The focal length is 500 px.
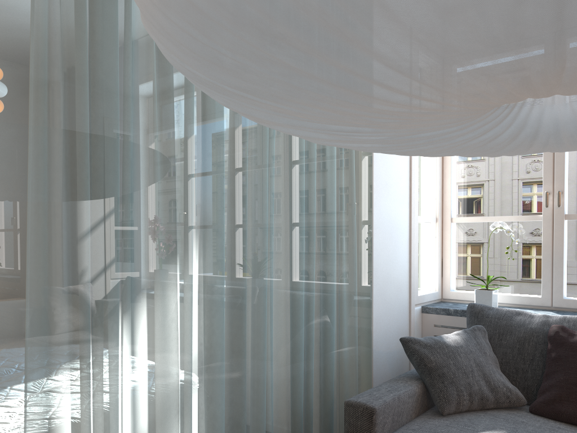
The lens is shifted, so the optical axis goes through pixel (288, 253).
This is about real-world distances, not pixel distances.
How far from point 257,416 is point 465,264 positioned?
62.4 metres

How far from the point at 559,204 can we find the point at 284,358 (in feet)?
6.38

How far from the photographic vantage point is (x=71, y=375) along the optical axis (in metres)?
1.41

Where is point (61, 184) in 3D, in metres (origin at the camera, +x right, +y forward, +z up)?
(-0.63, 1.38, 0.19)

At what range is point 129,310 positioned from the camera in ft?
5.10

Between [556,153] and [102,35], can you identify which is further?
[556,153]

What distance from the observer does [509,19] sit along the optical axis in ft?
1.68

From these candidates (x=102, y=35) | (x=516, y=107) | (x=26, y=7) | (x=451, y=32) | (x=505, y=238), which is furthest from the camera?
(x=505, y=238)

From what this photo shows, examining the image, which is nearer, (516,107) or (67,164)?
(516,107)

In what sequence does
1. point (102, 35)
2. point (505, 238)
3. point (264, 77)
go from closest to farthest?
1. point (264, 77)
2. point (102, 35)
3. point (505, 238)

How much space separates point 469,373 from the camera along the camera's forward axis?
2346mm

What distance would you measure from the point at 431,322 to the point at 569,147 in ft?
7.09

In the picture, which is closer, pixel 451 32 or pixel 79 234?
pixel 451 32

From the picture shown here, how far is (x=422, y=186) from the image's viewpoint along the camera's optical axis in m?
35.4

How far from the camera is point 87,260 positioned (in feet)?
4.73

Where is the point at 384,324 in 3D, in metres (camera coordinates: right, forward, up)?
(0.55, 2.83, -0.40)

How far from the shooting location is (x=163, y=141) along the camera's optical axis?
164 centimetres

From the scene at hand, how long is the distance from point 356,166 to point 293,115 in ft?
5.55

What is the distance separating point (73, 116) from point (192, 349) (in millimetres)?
846

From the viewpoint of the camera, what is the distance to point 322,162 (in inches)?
92.1

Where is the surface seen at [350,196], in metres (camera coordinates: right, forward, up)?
(0.31, 2.53, 0.29)

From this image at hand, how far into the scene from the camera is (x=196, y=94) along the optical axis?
174 cm

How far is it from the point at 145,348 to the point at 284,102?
1.04 meters
